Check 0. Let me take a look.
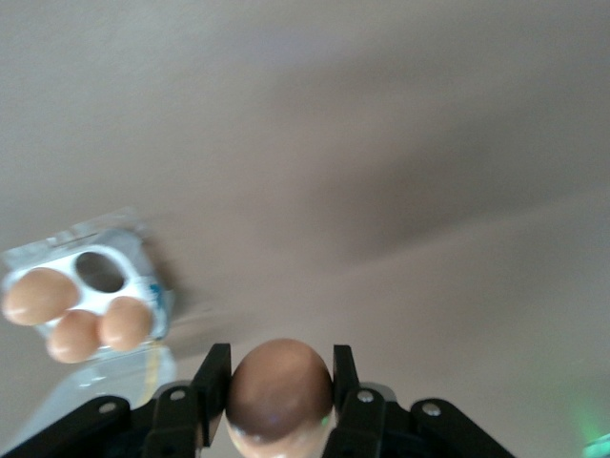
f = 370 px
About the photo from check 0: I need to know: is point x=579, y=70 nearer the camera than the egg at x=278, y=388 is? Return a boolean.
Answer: false
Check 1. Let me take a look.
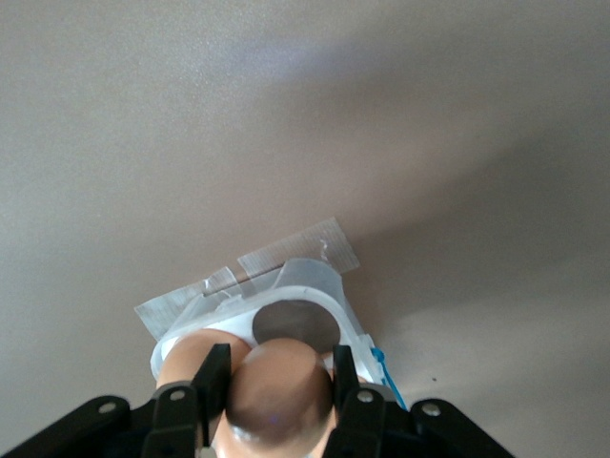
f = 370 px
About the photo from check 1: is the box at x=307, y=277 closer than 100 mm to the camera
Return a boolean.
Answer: false
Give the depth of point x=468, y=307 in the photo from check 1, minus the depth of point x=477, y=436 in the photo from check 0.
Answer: 100 mm
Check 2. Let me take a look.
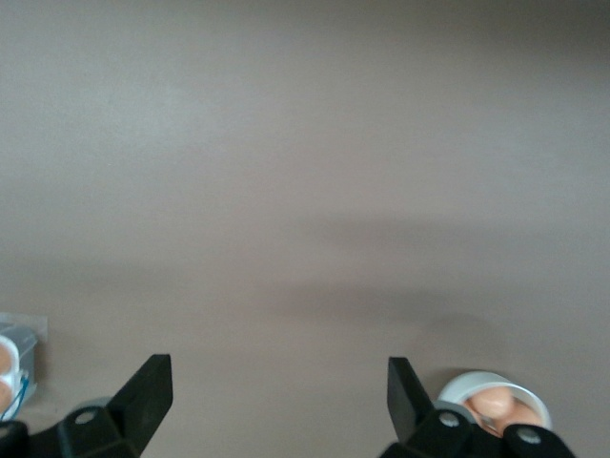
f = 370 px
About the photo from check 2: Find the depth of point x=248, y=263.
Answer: 416 mm
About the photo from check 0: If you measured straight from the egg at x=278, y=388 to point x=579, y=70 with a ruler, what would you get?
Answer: 290 mm
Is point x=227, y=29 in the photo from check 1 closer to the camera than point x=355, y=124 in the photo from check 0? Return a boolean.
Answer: true
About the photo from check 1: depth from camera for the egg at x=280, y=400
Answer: 130 mm
